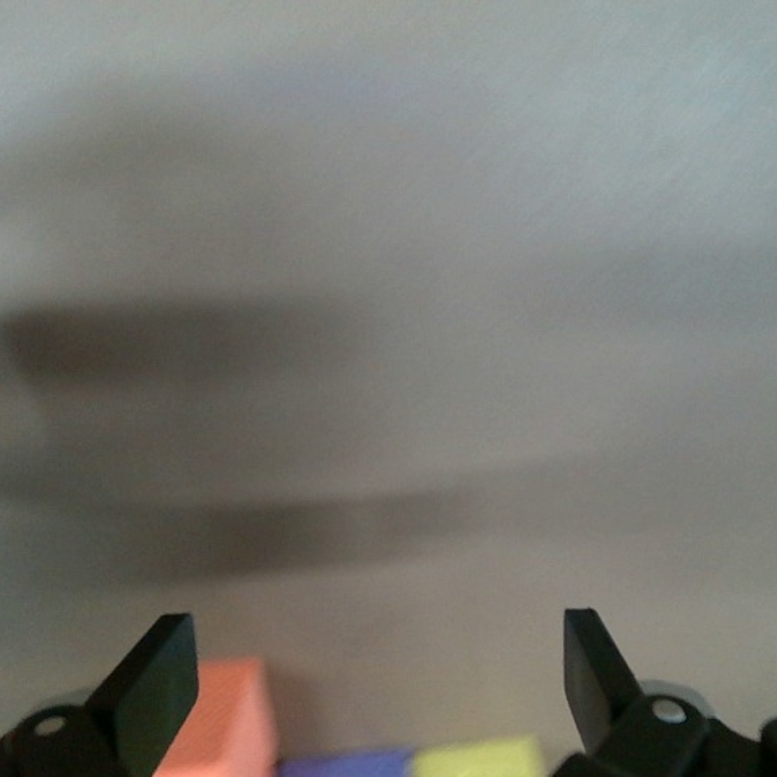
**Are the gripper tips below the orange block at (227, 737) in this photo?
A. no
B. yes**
A.

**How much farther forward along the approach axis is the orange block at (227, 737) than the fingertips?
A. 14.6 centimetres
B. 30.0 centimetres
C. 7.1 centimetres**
C.

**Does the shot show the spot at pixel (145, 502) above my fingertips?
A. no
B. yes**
B.

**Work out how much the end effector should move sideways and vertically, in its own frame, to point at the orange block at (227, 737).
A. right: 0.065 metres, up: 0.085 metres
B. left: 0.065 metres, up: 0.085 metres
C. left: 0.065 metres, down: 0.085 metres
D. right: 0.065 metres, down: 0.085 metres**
C.

